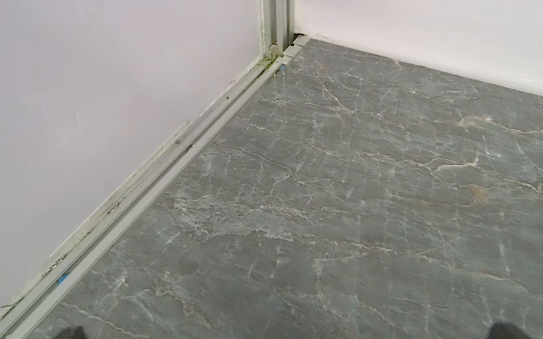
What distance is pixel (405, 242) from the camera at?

Roughly 11.2 inches.

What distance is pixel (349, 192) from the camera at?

Roughly 12.5 inches.

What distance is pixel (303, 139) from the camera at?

Roughly 14.1 inches.

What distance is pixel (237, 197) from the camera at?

Roughly 12.5 inches.

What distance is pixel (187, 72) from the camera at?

Roughly 16.0 inches.

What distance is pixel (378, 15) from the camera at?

Roughly 17.7 inches.

